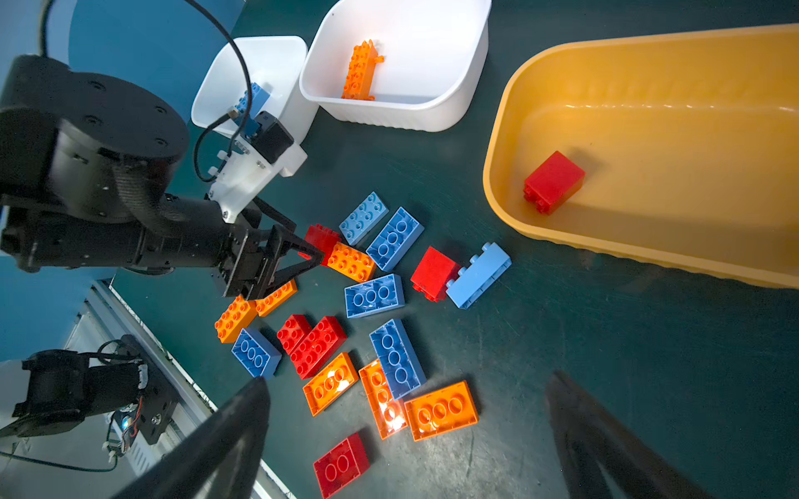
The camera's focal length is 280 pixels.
what's the side-to-side gap from the fingers to the yellow plastic tub @ column 672, row 113 -> 9.9 inches to the right
Is the light blue brick @ column 400, row 233 less than 5 inches from where the fingers end? -> no
How far is the yellow plastic tub @ column 672, row 113 in front of your fingers, counting only the gripper's forward direction? -> approx. 8.6 inches
